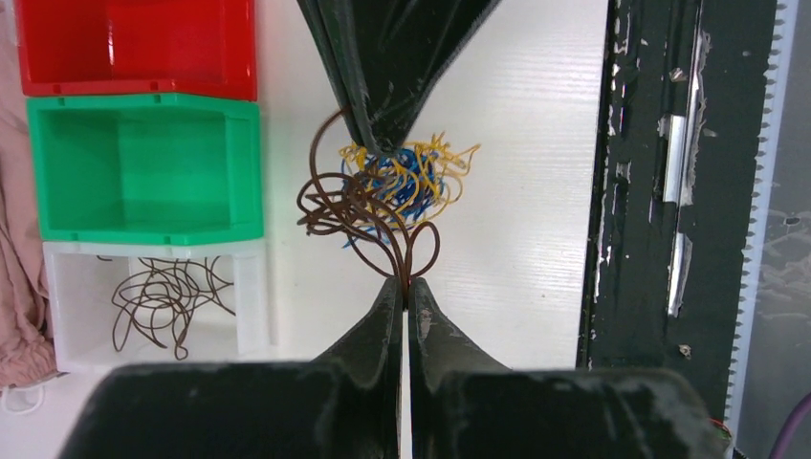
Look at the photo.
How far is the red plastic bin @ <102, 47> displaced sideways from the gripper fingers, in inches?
11.6 in left, roughly.
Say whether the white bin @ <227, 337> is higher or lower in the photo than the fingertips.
The white bin @ <227, 337> is lower in the photo.
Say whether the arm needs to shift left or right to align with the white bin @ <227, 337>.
Left, judging by the image.
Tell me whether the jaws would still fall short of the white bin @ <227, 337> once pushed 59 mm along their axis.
yes
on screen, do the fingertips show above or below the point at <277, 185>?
The fingertips appear below the point at <277, 185> in the shot.
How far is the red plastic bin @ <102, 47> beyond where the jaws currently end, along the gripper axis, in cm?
31.0 cm more.
